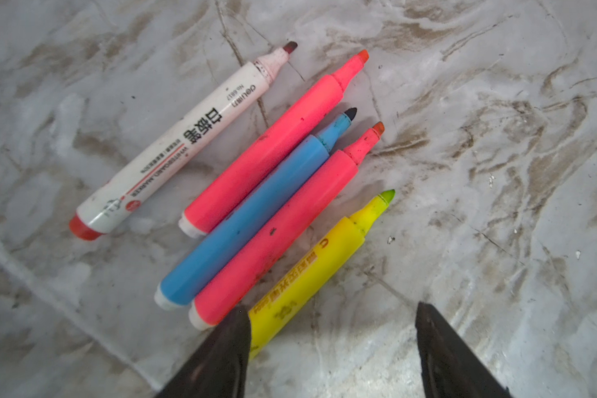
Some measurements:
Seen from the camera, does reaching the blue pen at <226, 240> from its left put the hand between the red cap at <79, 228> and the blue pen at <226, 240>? Yes.
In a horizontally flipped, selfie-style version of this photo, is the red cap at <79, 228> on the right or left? Right.
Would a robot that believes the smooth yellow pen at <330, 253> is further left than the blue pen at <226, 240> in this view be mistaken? Yes.
